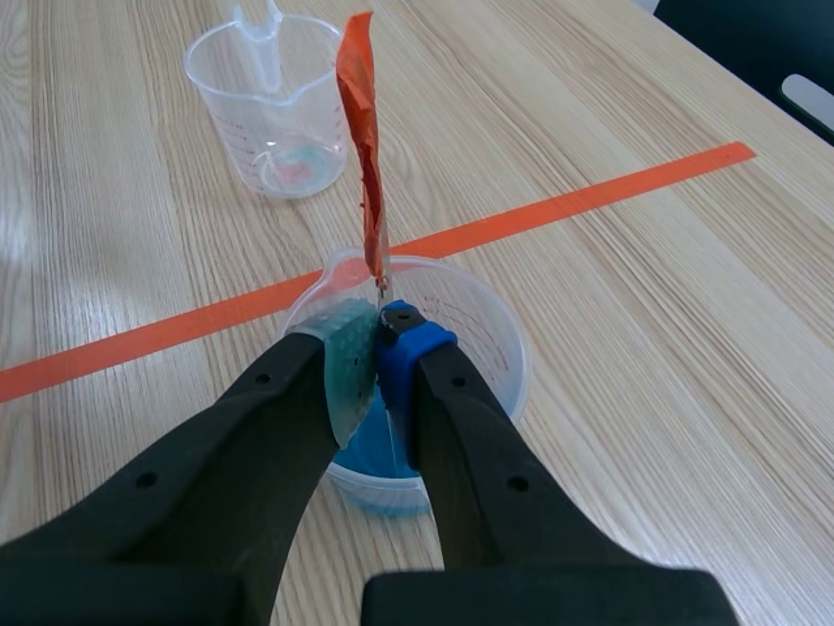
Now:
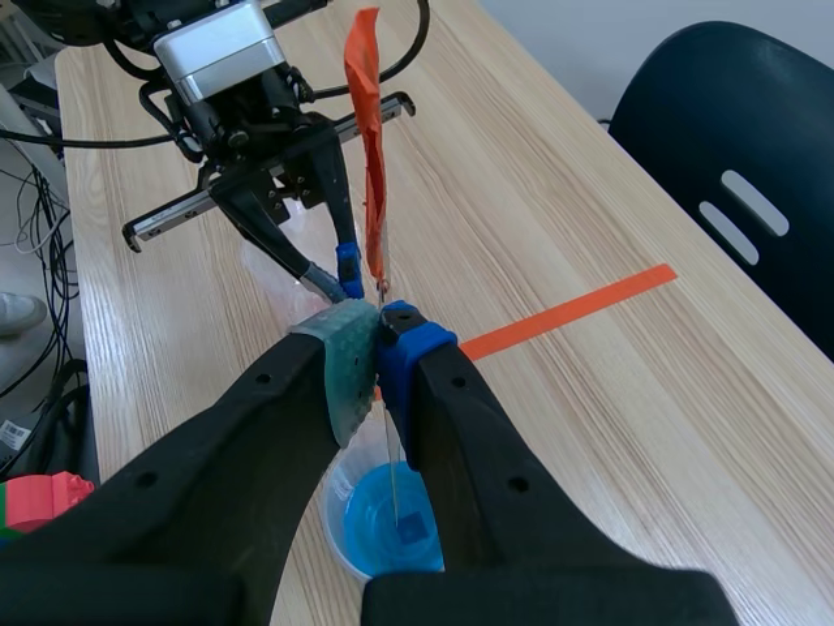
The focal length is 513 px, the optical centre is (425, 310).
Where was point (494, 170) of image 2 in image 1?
[518, 45]
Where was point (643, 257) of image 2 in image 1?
[710, 135]
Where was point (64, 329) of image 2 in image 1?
hidden
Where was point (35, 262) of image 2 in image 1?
out of view
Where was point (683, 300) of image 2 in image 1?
[767, 181]
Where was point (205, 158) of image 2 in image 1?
out of view
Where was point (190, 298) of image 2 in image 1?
[126, 163]
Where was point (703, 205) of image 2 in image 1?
hidden
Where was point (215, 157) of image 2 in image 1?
out of view
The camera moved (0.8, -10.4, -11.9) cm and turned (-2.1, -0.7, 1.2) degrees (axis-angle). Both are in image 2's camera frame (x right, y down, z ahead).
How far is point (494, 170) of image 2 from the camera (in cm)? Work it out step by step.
Match in image 1: (518, 45)
Lens distortion: small
Without the rotation = (518, 45) rotated by (2.1, 0.7, -1.2) degrees = (521, 18)
Shift in y = 18 − 170 = -152 px
Pixels from centre = 18 − 310 = -292 px
Depth = (focal length × move down − pixels from centre × move ahead) ÷ shift = (513 × (-10.4) − (-292) × (-11.9)) ÷ (-152) = (-5335.2 − 3474.8) ÷ (-152) = -8810 ÷ (-152) = 58.0 cm
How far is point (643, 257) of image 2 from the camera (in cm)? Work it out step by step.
Match in image 1: (710, 135)
Lens distortion: small
Without the rotation = (710, 135) rotated by (2.1, 0.7, -1.2) degrees = (718, 106)
Shift in y = 106 − 257 = -151 px
Pixels from centre = 106 − 310 = -204 px
Depth = (focal length × move down − pixels from centre × move ahead) ÷ shift = (513 × (-10.4) − (-204) × (-11.9)) ÷ (-151) = (-5335.2 − 2427.6) ÷ (-151) = -7762.8 ÷ (-151) = 51.4 cm
